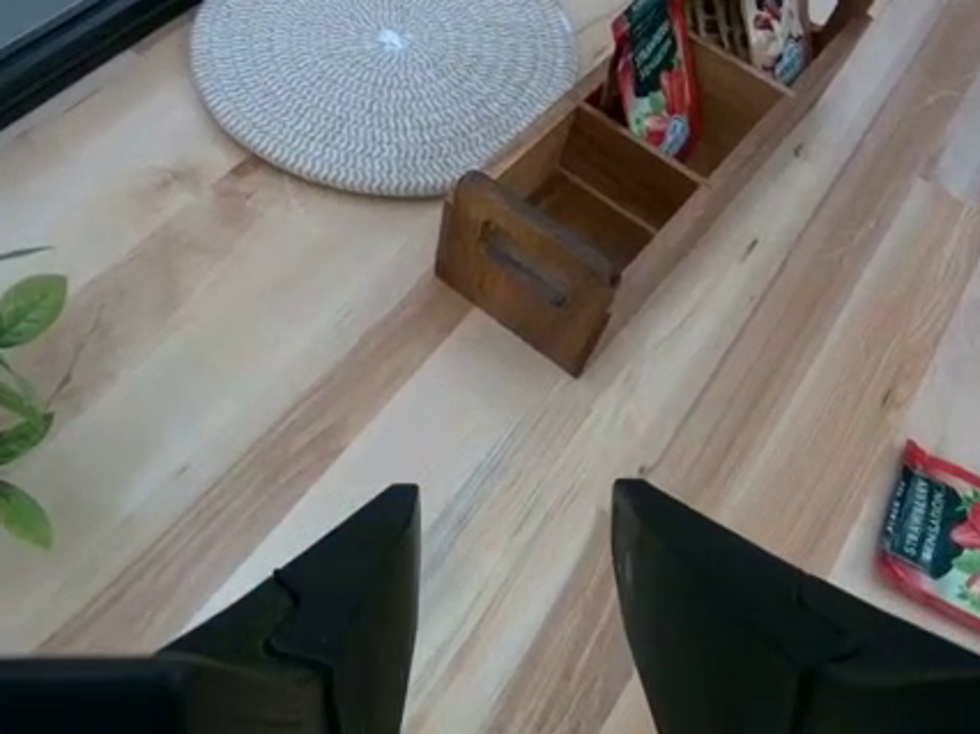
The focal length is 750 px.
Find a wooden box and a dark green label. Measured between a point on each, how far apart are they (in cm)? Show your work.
Wooden box: pixel (578, 279), depth ≈ 27.1 cm
Dark green label: pixel (925, 507), depth ≈ 29.6 cm
Gap in the image plane ≈ 16.8 cm
Depth gap = 29.6 - 27.1 = 2.5 cm
Distance = √(gap in the image plane² + depth gap²) = √(16.8² + 2.5²) = 17.0 cm
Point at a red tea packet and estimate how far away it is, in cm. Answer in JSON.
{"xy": [978, 551], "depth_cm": 28.9}
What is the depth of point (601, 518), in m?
0.284
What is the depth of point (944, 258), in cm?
36.2
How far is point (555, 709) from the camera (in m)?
0.251
